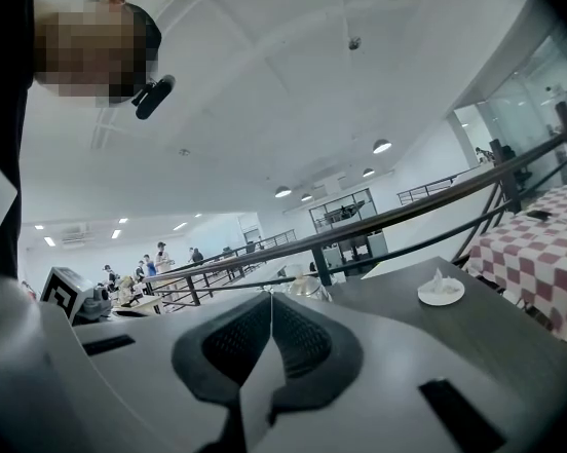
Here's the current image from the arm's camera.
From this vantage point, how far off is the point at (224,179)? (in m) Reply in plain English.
I'd say 4.21 m.
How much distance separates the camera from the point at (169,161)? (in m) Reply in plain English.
I'd estimate 2.76 m.
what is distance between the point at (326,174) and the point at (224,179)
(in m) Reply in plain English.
4.25 m or so.
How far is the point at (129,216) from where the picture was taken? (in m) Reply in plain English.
I'd say 2.29 m.
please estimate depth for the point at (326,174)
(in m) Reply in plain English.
The camera is 6.35 m from the point at (326,174).
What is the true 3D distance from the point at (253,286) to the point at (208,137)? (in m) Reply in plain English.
It's about 3.28 m.
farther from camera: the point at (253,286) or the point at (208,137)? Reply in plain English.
The point at (208,137) is deeper.
